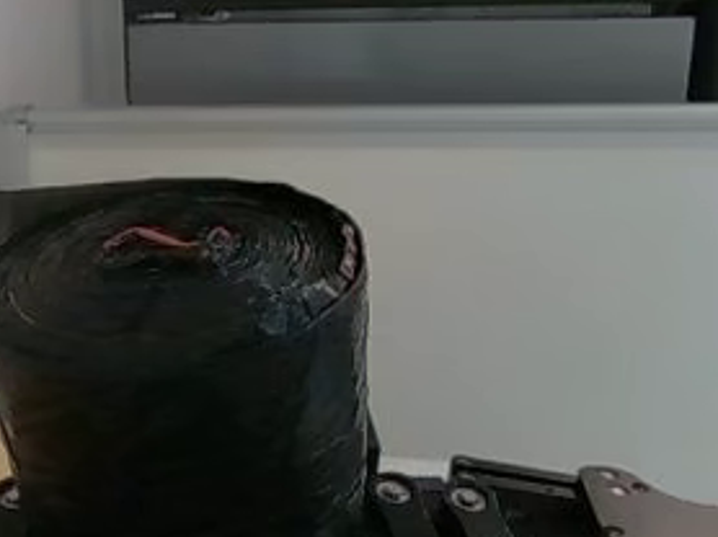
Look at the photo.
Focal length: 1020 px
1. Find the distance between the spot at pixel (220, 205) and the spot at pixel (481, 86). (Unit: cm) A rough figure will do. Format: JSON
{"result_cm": 105}
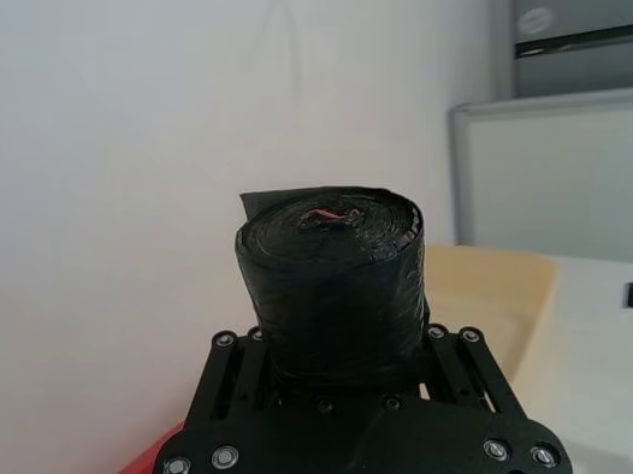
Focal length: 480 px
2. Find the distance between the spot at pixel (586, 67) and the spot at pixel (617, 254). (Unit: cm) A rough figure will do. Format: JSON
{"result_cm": 46}
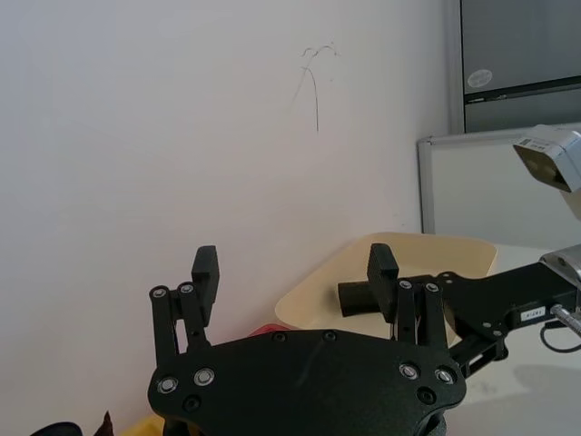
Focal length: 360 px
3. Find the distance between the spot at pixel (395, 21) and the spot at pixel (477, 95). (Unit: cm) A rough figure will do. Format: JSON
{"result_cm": 46}
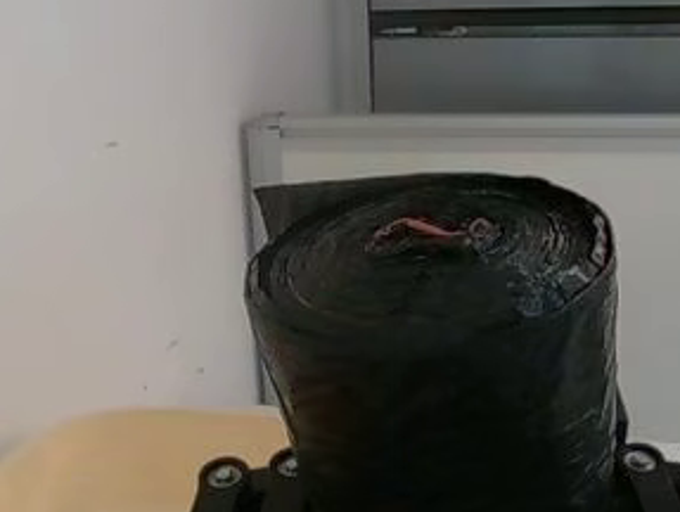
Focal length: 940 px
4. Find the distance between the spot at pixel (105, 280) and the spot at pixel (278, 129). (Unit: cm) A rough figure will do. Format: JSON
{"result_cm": 27}
